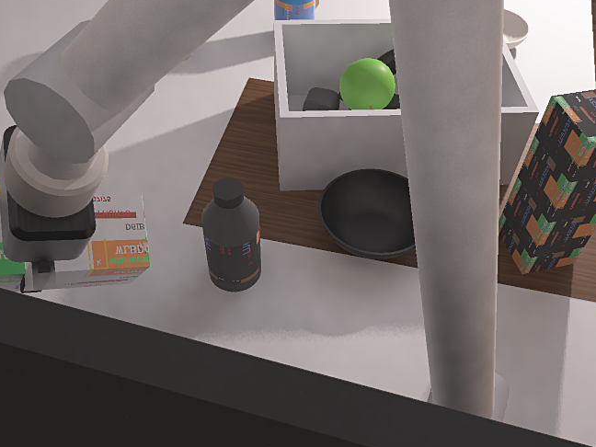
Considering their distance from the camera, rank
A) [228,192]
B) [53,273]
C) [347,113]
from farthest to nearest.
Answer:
[347,113], [228,192], [53,273]

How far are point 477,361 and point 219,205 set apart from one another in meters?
0.319

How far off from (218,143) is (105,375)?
652 mm

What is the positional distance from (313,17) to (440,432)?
86.0cm

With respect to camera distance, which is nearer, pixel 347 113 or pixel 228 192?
pixel 228 192

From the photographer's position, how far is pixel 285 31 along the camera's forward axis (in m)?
0.824

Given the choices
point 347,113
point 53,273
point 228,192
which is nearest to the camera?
point 53,273

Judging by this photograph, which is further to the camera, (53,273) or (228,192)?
(228,192)

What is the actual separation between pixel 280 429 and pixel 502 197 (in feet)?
2.129

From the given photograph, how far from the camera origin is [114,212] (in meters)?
0.542

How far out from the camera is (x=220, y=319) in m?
0.660

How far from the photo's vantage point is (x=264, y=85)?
92.5 centimetres

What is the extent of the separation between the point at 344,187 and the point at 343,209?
2.7 cm

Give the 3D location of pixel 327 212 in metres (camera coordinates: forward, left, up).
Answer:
(0.731, -0.036, 0.014)

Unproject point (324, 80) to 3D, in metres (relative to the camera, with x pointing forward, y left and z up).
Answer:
(0.889, -0.038, 0.207)

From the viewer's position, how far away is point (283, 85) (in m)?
0.730

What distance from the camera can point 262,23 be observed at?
1.035 m

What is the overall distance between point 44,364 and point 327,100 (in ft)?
2.184

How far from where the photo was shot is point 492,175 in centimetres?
26.6

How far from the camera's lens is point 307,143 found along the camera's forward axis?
2.377ft

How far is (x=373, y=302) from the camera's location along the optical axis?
679 mm

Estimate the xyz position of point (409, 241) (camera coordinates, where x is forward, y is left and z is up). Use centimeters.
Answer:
(71.6, -13.0, -2.1)
